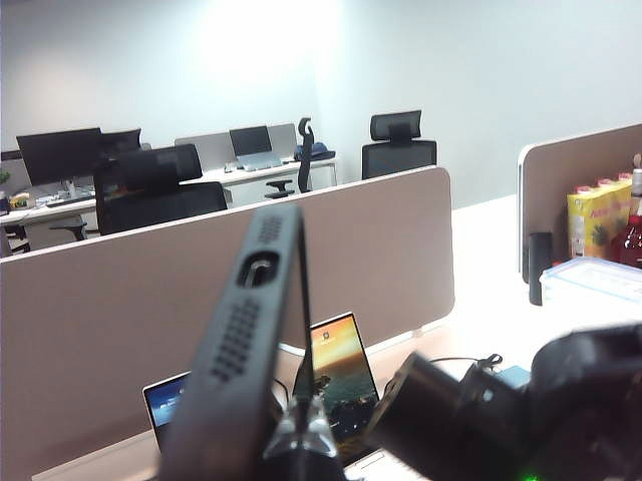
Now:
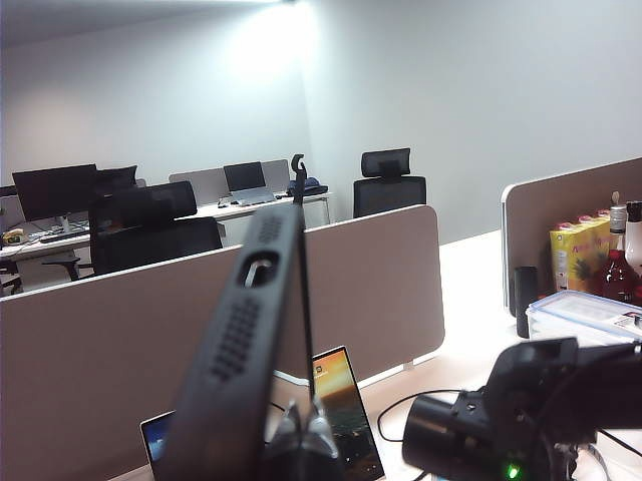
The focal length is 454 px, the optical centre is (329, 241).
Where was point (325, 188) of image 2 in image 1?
[333, 154]
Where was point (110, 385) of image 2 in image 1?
[113, 350]
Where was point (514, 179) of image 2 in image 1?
[532, 141]
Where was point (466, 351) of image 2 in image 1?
[477, 318]
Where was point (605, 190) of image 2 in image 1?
[628, 152]
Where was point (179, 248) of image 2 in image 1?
[184, 212]
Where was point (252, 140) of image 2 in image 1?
[258, 103]
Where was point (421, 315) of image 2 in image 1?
[431, 281]
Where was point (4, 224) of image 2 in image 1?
[10, 189]
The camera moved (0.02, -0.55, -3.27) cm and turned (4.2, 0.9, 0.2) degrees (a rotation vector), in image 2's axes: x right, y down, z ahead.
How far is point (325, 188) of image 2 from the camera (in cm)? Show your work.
In image 1: (333, 154)
Lens distortion: small
Without the rotation = (333, 154) rotated by (-4.2, -0.9, -0.2) degrees = (326, 188)
Disparity in x = 326 − 325 = 1 px, too small to triangulate
Depth by eye ≈ 472.4 cm
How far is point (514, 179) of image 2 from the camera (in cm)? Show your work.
In image 1: (532, 141)
Lens distortion: small
Without the rotation = (532, 141) rotated by (-4.2, -0.9, -0.2) degrees = (521, 175)
Disparity in x = 521 − 514 = 7 px, too small to triangulate
Depth by eye ≈ 273.2 cm
